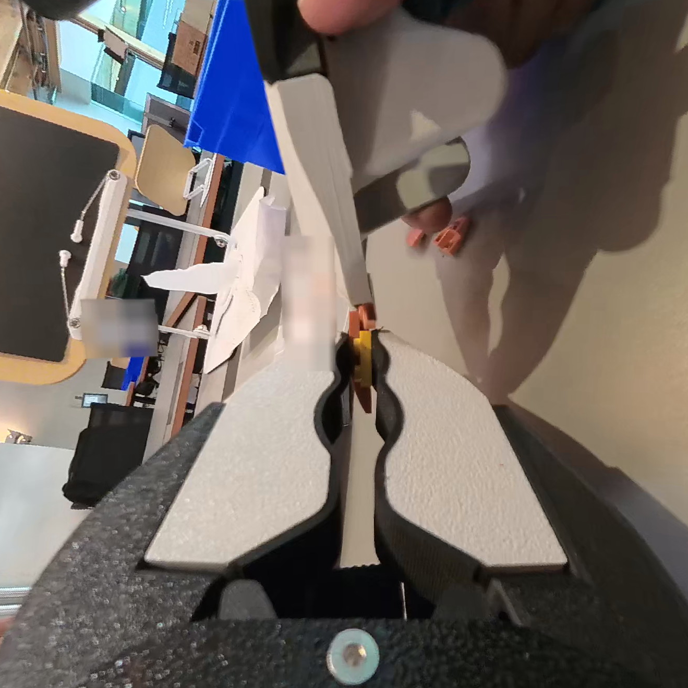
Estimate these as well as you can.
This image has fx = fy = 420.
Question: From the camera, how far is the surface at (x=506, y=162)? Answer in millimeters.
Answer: Roughly 171 mm

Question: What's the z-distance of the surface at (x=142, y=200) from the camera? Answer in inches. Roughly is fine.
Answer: Roughly 108 in

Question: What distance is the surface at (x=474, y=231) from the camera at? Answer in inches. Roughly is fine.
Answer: Roughly 7 in

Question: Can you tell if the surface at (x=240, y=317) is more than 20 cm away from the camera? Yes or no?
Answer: Yes

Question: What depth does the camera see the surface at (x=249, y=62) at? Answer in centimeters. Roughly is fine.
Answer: Roughly 32 cm

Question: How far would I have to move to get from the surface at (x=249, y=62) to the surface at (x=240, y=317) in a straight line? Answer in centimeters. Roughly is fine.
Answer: Roughly 21 cm

